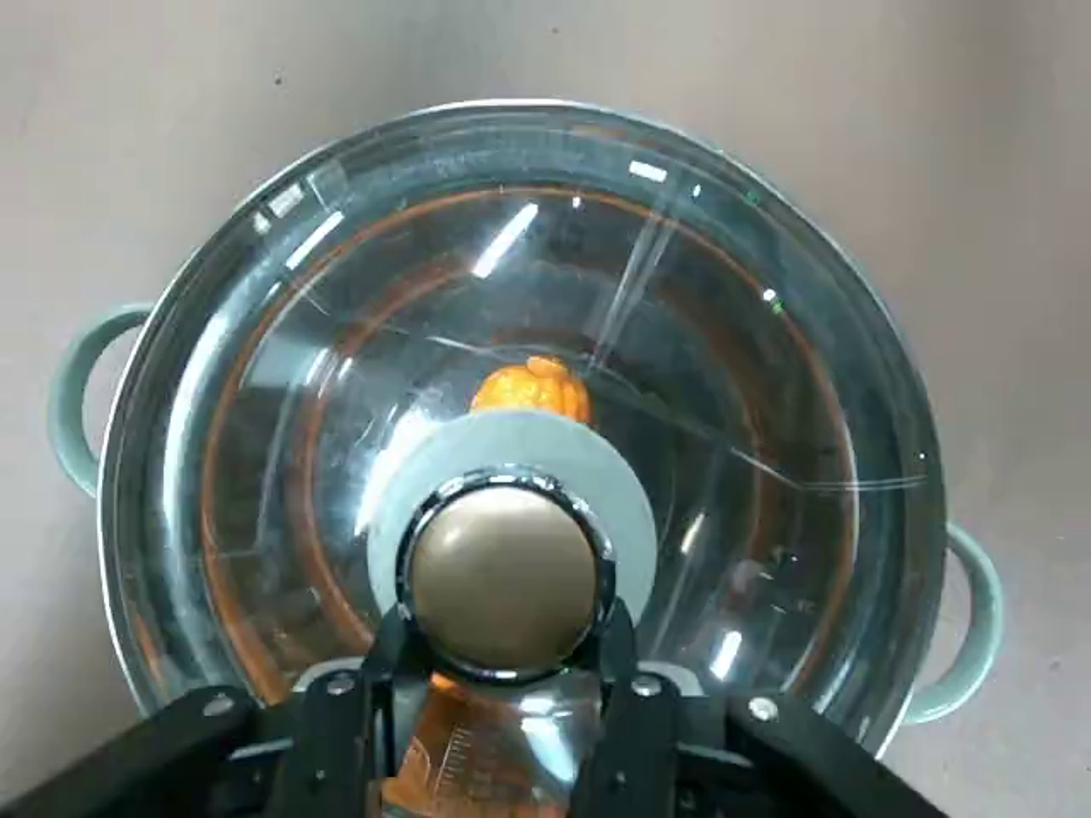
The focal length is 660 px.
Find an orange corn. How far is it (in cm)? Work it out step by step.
Pixel: (531, 387)
Edges: (483, 381), (587, 391)
Size in the image = √((587 − 483)² + (391 − 381)²) = 104 px
Actual size ≈ 3.7 cm
Distance = focal length × actual size ÷ size in the image = 660 × 3.7 ÷ 104 = 23.5 cm
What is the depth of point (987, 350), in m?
0.322
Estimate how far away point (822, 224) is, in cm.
32.2
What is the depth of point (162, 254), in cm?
32.6
